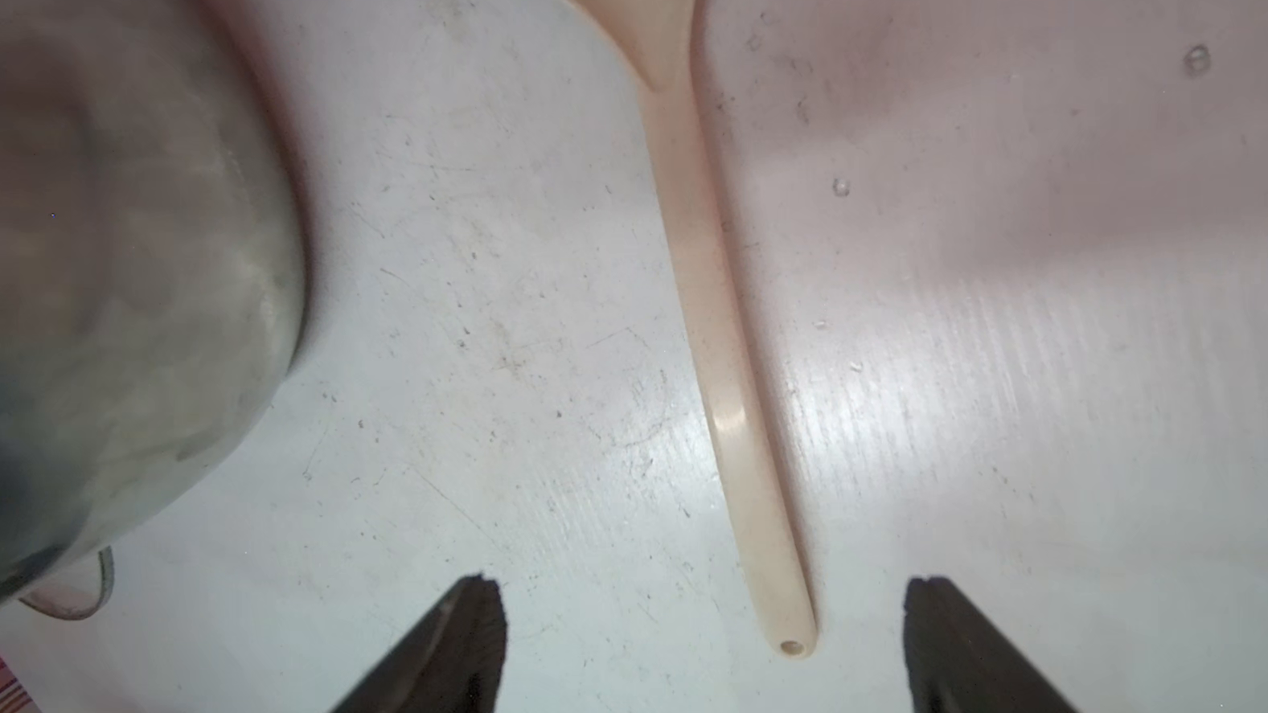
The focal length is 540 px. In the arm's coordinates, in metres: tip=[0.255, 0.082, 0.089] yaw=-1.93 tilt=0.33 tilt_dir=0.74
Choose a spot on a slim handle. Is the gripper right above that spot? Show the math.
Slim handle: pixel (721, 365)
Going straight down, the gripper lands at: (796, 387)
Offset right in the picture ≈ -0.022 m
Offset up in the picture ≈ 0.008 m
Picture right, in the arm's axes = (cos(yaw), sin(yaw)) = (cos(-1.93), sin(-1.93)) = (-0.352, -0.936)
Picture up, in the arm's axes = (-sin(yaw), cos(yaw)) = (0.936, -0.352)
Move = offset right × picture right + offset up × picture up = -0.022 × (-0.352, -0.936) + 0.008 × (0.936, -0.352) = (0.015, 0.018) m
Target = tip + move = (0.255, 0.082) + (0.015, 0.018) = (0.270, 0.100) m
Length of the move = √(0.015² + 0.018²) = 0.023 m
Lined up (within 0.02 m)? 0.023 ≥ 0.02, so no
